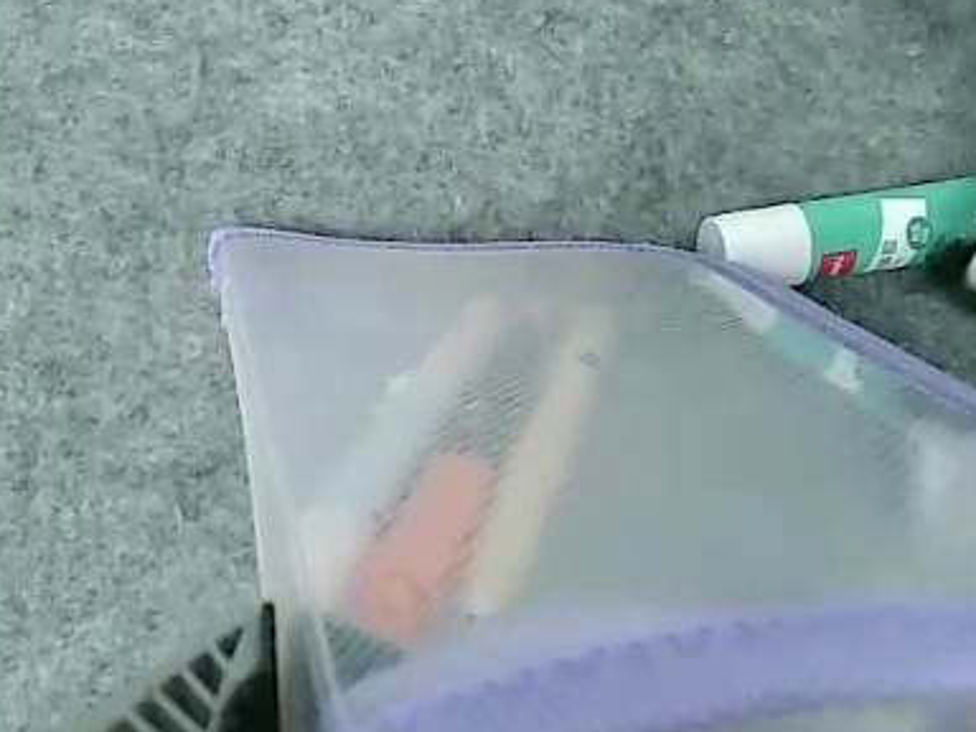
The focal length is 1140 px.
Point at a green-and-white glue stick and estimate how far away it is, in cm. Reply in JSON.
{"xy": [898, 227], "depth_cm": 27.6}
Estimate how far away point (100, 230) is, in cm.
28.7
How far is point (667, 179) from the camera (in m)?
0.294
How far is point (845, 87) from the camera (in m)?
0.298
